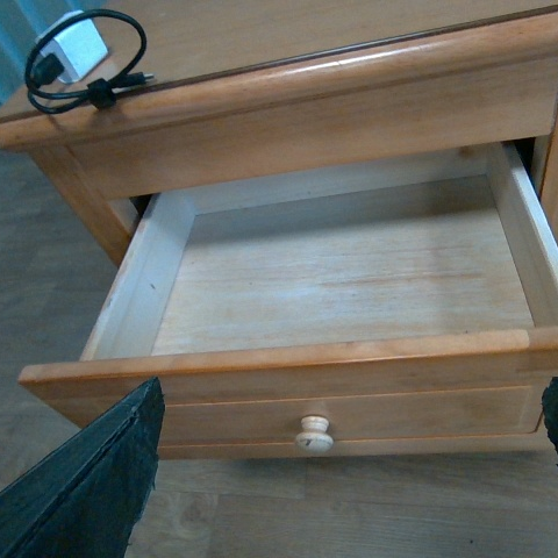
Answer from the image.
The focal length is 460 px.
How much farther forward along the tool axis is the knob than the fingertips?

13.8 cm

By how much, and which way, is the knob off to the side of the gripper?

0.3 cm left

